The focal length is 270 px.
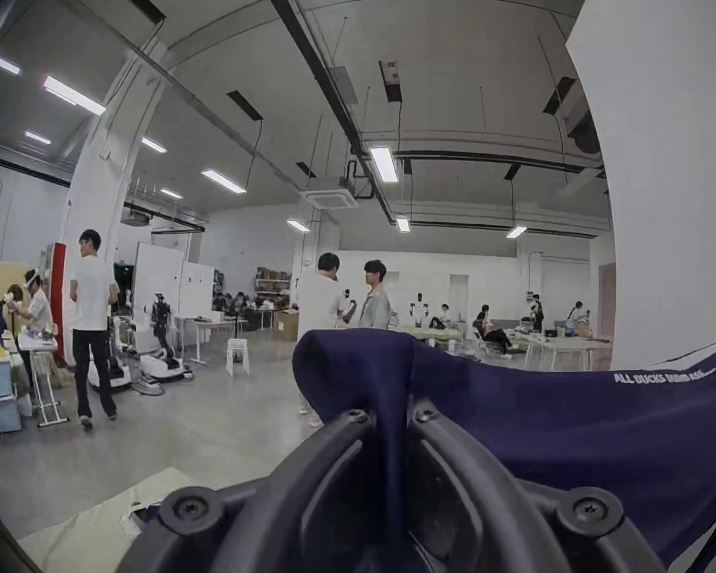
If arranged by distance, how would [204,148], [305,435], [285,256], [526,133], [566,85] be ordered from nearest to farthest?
[305,435]
[566,85]
[526,133]
[204,148]
[285,256]

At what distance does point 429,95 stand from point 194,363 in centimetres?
669.6

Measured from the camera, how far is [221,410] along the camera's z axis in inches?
102.50

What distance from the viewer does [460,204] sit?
29.834 ft

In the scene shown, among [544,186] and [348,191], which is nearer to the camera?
[348,191]

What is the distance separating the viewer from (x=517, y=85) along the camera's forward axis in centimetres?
358.9

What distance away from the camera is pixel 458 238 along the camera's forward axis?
8.460 m

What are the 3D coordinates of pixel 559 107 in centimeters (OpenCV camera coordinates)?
(398.8, -376.4, 372.4)

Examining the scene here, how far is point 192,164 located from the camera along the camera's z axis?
736.5cm

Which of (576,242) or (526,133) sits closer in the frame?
(526,133)

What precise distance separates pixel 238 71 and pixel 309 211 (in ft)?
19.500

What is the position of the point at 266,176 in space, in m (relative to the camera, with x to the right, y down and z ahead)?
(-3.112, -3.605, 8.303)

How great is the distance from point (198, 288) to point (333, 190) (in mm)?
3453

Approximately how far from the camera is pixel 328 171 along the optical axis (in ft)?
27.070

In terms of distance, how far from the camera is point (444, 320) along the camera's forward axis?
836.5 cm

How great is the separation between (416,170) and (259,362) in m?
6.881

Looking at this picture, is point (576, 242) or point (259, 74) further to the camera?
point (576, 242)

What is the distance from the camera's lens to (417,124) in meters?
5.547

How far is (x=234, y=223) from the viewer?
33.922 ft

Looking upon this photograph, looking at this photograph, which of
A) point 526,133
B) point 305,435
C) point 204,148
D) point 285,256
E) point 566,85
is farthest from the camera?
point 285,256

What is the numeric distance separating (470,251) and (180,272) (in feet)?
26.490

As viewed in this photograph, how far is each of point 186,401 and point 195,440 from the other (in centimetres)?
93.7

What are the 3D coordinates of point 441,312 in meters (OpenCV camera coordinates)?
(2.651, 0.827, 8.411)
